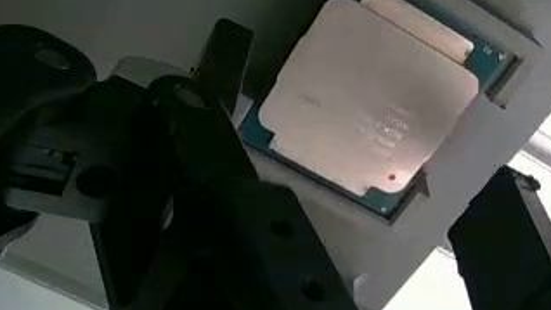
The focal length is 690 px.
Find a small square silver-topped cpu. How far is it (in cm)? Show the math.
Pixel: (366, 101)
Edges: (321, 176), (414, 26)
Span in the image = √((414 - 321)² + (176 - 26)²) = 176 px
Physical span ≈ 4.4 cm
Depth = focal length × physical span / span in the image = 690 × 4.4 / 176 = 17.3 cm
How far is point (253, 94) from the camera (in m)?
0.170
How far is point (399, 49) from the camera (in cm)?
15.8
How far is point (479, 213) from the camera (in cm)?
14.6
